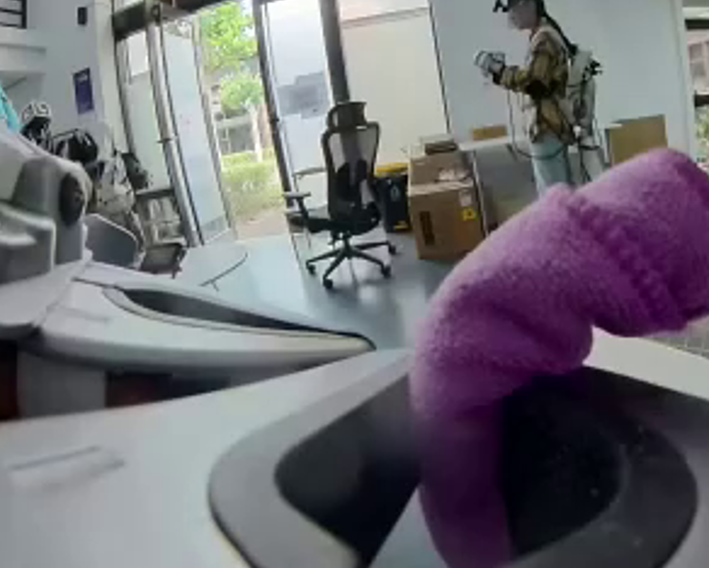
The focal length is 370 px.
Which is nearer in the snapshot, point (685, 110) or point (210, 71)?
point (685, 110)

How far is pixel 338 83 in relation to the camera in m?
2.976

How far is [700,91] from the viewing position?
2.124 metres

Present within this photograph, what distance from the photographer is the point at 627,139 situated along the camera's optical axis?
7.265 ft

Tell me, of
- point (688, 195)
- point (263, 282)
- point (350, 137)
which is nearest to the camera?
point (688, 195)

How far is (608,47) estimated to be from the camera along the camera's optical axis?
205.5 cm

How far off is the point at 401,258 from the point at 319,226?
63.2 cm

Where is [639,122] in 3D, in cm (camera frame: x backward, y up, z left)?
(-214.7, 121.3, -227.9)

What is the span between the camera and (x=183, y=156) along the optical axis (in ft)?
10.283

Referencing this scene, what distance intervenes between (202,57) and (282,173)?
145.6 cm

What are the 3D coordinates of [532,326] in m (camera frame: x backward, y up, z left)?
(-0.068, -0.010, -0.034)

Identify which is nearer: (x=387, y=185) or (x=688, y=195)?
(x=688, y=195)

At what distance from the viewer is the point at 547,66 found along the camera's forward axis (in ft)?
4.737

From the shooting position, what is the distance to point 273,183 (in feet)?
11.785

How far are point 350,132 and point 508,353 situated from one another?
2.183 m

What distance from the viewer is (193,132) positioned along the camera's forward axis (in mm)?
3274

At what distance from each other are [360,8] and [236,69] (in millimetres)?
1351

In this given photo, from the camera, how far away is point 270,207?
146.50 inches

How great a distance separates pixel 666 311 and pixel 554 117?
1.963 meters

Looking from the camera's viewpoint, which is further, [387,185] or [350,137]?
[387,185]

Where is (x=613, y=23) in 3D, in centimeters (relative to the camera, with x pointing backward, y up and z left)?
(-194.8, 207.2, -204.5)

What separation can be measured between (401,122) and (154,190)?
94.56 inches

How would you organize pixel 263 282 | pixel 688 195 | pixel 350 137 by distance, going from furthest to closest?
pixel 263 282 → pixel 350 137 → pixel 688 195
